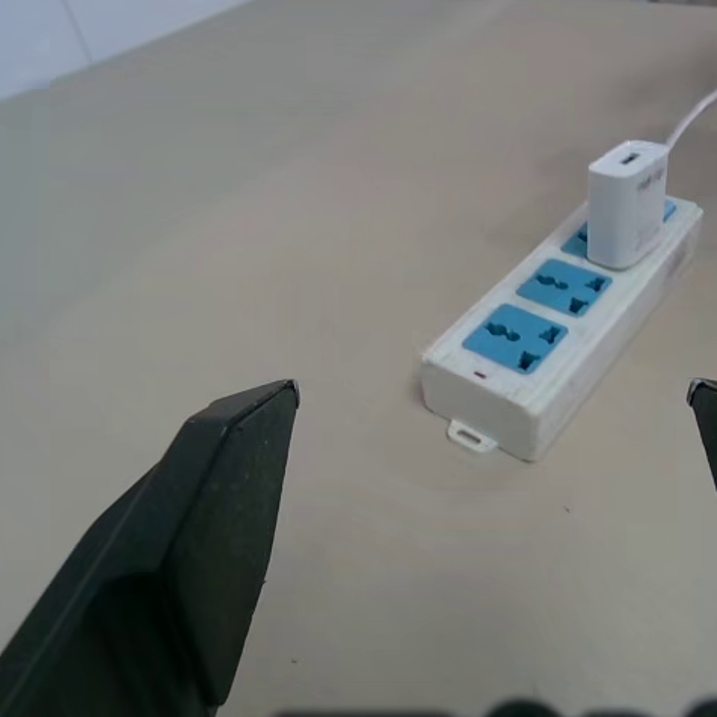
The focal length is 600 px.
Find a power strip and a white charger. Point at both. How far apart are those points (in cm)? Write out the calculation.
Power strip: pixel (518, 363), depth: about 24.4 cm
White charger: pixel (628, 177), depth: about 25.5 cm
Difference in the image plane: about 9.4 cm
Depth difference = 25.5 - 24.4 = 1.1 cm
Distance = sqrt(difference in the image plane^2 + depth difference^2) = sqrt(9.4^2 + 1.1^2) = 9.5 cm
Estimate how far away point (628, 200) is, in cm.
26.2
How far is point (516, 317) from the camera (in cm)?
26.3
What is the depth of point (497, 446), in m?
0.26
